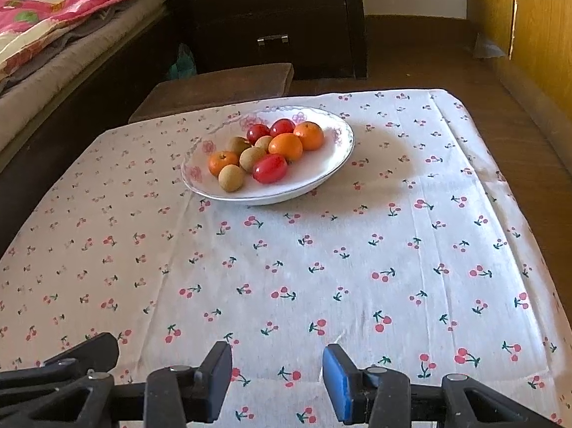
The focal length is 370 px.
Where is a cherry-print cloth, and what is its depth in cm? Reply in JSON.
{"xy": [411, 260], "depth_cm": 28.9}
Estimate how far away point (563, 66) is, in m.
0.57
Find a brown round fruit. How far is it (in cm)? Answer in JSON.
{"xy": [232, 177], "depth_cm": 36.4}
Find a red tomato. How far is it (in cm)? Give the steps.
Position in the image: (271, 168)
Edge pixels: (253, 177), (286, 160)
Size in the image = √((286 − 253)² + (177 − 160)²) = 37 px
Real size ≈ 3.7 cm
Depth = focal length × real size ÷ size in the image = 370 × 3.7 ÷ 37 = 37.0 cm
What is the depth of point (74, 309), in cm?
31.7
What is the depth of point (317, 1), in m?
0.86
